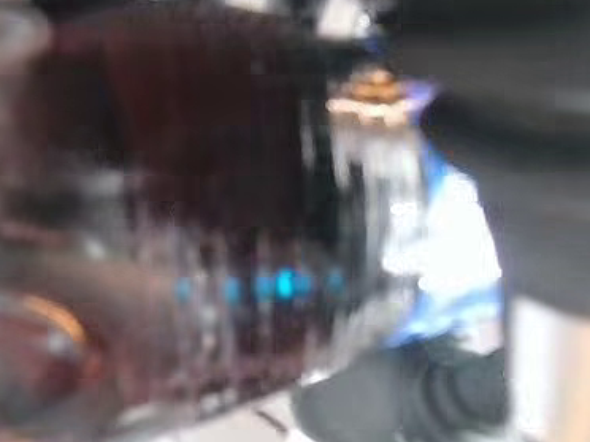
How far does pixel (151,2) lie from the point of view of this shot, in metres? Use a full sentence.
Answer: Pixel (151,2) is at a depth of 0.069 m.
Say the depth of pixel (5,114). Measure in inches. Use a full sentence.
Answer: The z-distance from the camera to pixel (5,114) is 2.3 in.
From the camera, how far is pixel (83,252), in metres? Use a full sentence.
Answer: Pixel (83,252) is at a depth of 0.059 m.
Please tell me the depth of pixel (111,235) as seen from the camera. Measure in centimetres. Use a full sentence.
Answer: From where the picture was taken, pixel (111,235) is about 5.9 cm away.
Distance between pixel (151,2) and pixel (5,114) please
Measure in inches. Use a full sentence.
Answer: Taking depth into account, pixel (151,2) and pixel (5,114) are 1.0 in apart.
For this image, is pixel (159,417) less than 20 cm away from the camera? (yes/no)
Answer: yes
